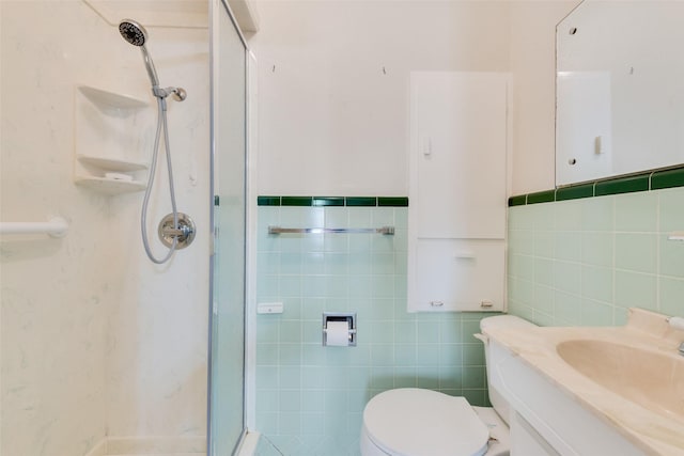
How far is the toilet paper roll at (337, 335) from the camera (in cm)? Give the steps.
Edges: (337, 321), (337, 346)
Actual span ≈ 11.5 cm
Span in the image = 346 - 321 = 25 px
Focal length ≈ 280 px
Depth = focal length * actual span / span in the image = 280 * 11.5 / 25 = 128.8 cm
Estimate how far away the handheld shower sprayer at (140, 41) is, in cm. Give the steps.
Edges: (124, 19), (178, 101)
Actual span ≈ 36.7 cm
Span in the image = sqrt((178 - 124)^2 + (101 - 19)^2) = 98 px
Depth = focal length * actual span / span in the image = 280 * 36.7 / 98 = 104.9 cm
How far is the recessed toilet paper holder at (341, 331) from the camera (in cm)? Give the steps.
Edges: (322, 329), (356, 329)
Actual span ≈ 16.6 cm
Span in the image = 356 - 322 = 34 px
Depth = focal length * actual span / span in the image = 280 * 16.6 / 34 = 136.7 cm
